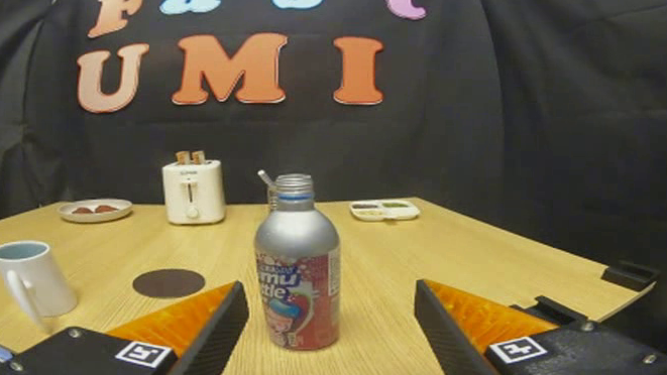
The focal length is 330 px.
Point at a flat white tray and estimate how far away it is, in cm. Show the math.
Location: (383, 210)
Edges: (349, 210), (419, 210)
Size in pixels = 419 - 349 = 70 px
Actual size ~ 16.9 cm
Depth = focal length * actual size / size in pixels = 330 * 16.9 / 70 = 79.7 cm
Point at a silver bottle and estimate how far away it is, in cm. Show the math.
Location: (299, 267)
Edges: (256, 261), (339, 261)
Size in pixels = 339 - 256 = 83 px
Actual size ~ 6.4 cm
Depth = focal length * actual size / size in pixels = 330 * 6.4 / 83 = 25.4 cm
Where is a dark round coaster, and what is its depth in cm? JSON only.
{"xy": [170, 283], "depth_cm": 39.5}
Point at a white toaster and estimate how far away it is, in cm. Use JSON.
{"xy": [193, 192], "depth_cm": 69.3}
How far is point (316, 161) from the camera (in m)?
1.02
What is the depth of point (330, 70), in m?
0.99
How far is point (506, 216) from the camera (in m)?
1.01
